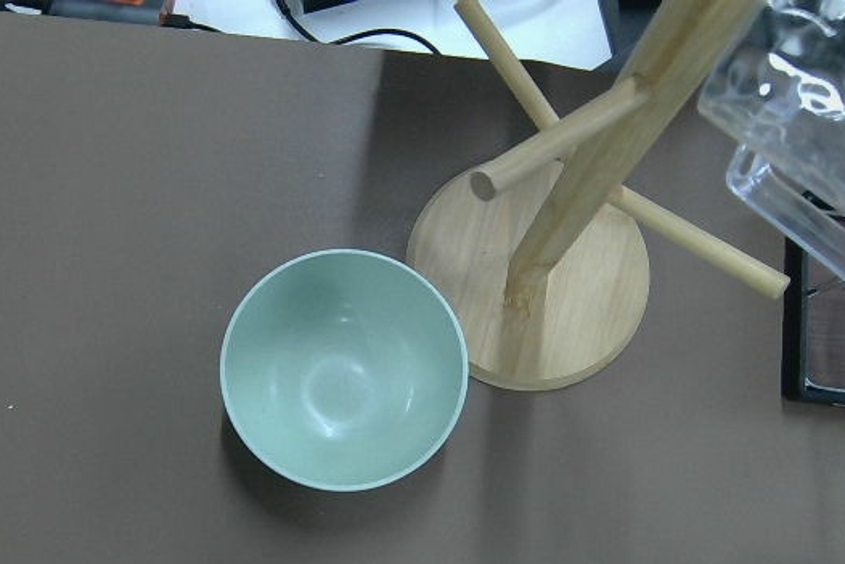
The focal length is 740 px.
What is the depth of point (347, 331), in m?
0.449
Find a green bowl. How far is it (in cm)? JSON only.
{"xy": [344, 352], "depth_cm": 45.0}
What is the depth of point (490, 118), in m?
0.495
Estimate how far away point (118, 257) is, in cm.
47.7
